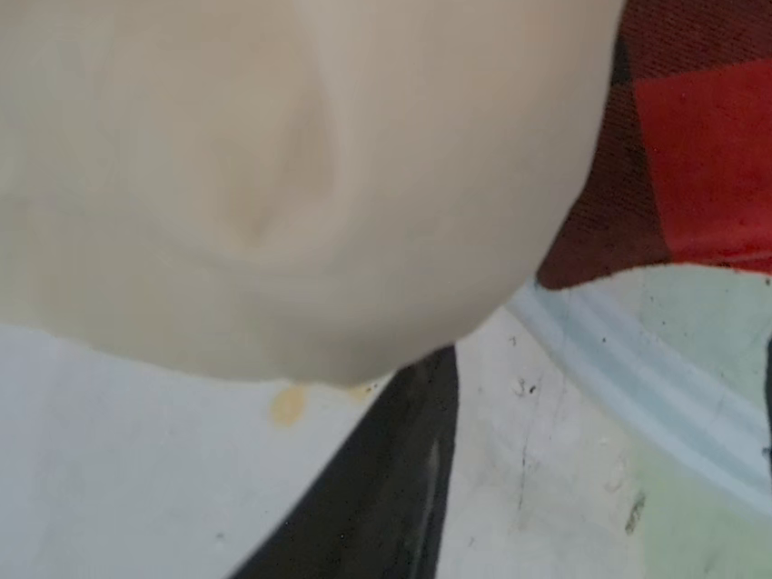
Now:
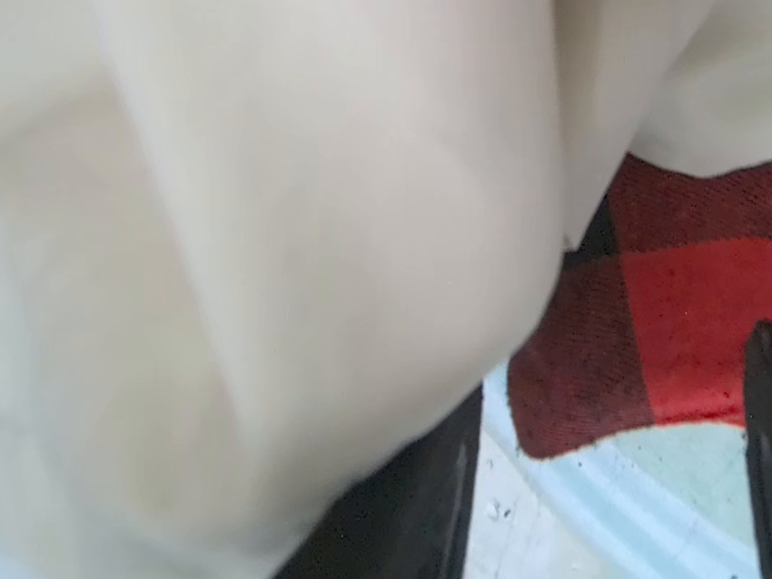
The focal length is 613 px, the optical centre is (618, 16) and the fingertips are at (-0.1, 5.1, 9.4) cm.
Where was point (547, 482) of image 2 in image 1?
[571, 358]
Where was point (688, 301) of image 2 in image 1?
[703, 129]
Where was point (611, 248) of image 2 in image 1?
[625, 75]
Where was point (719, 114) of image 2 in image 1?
out of view
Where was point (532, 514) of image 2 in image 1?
[558, 391]
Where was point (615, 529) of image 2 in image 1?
[643, 403]
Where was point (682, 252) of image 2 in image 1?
[696, 77]
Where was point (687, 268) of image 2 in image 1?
[701, 94]
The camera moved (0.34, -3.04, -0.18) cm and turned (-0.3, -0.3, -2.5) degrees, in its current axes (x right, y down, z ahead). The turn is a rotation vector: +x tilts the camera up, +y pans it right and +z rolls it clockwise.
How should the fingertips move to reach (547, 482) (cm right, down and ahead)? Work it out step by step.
Match in image 1: (571, 358)
Lens distortion: small
Corrected for the turn = (571, 358) rotated by (0.3, 0.3, 2.5) degrees = (560, 351)
Shift in y = 351 − 482 = -131 px
Pixels from centre = 351 − 16 = 335 px
Depth = (focal length × move down − pixels from centre × move ahead) / shift = (613 × (-3.04) − 335 × (-0.18)) / (-131) = (-1863.52 − (-60.3)) / (-131) = -1803.22 / (-131) = 13.8 cm
Right of the camera ≈ -1.6 cm
Down from the camera ≈ 9.9 cm
Offset = (right, down, depth) − fingertips = (-1.6, 9.9, 13.8) − (-0.1, 5.1, 9.4) = (-1.5, 4.8, 4.4) cm
Would closing now pinch that exact spot? no
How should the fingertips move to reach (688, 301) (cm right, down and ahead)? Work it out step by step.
Match in image 1: (703, 129)
Lens distortion: small
Corrected for the turn = (703, 129) rotated by (0.3, 0.3, 2.5) degrees = (701, 129)
Shift in y = 129 − 301 = -172 px
Pixels from centre = 129 − 16 = 113 px
Depth = (focal length × move down − pixels from centre × move ahead) / shift = (613 × (-3.04) − 113 × (-0.18)) / (-172) = (-1863.52 − (-20.34)) / (-172) = -1843.18 / (-172) = 10.7 cm
Right of the camera ≈ 1.2 cm
Down from the camera ≈ 4.7 cm
Offset = (right, down, depth) − fingertips = (1.2, 4.7, 10.7) − (-0.1, 5.1, 9.4) = (1.3, -0.4, 1.3) cm
Would closing now pinch that exact spot? maybe
